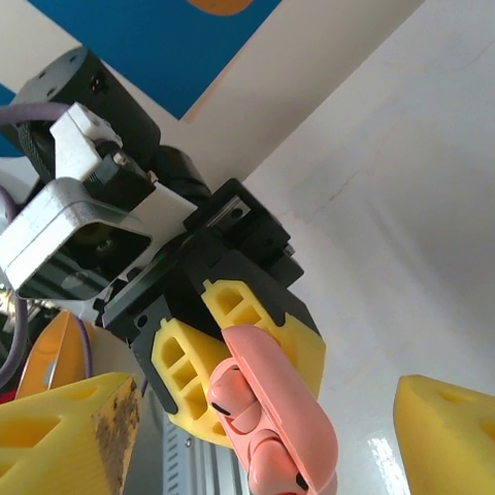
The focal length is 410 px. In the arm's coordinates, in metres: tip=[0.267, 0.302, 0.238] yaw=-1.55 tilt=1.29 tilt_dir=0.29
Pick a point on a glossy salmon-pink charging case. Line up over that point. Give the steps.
Glossy salmon-pink charging case: pixel (282, 435)
Going straight down, the gripper lands: right of the image
Error right in the image ≈ -0.017 m
Error up in the image ≈ -0.001 m
Image right, in the arm's axes = (cos(yaw), sin(yaw)) = (cos(-1.55), sin(-1.55)) = (0.021, -1.000)
Image up, in the arm's axes = (-sin(yaw), cos(yaw)) = (1.000, 0.021)
Move = error right × image right + error up × image up = -0.017 × (0.021, -1.000) + (-0.001) × (1.000, 0.021) = (-0.001, 0.017) m
Target = tip + move = (0.267, 0.302) + (-0.001, 0.017) = (0.266, 0.319) m
Length of the move = √((-0.001)² + 0.017²) = 0.017 m
Lined up to begin with (within 0.02 m)? 0.017 < 0.02, so yes
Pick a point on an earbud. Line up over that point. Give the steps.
Earbud: pixel (232, 397)
Going straight down, the gripper lands: right of the image
Error right in the image ≈ -0.038 m
Error up in the image ≈ 0.015 m
Image right, in the arm's axes = (cos(yaw), sin(yaw)) = (cos(-1.55), sin(-1.55)) = (0.021, -1.000)
Image up, in the arm's axes = (-sin(yaw), cos(yaw)) = (1.000, 0.021)
Move = error right × image right + error up × image up = -0.038 × (0.021, -1.000) + 0.015 × (1.000, 0.021) = (0.014, 0.038) m
Target = tip + move = (0.267, 0.302) + (0.014, 0.038) = (0.281, 0.340) m
Length of the move = √(0.014² + 0.038²) = 0.040 m
Lined up to begin with (within 0.02 m)? 0.040 ≥ 0.02, so no
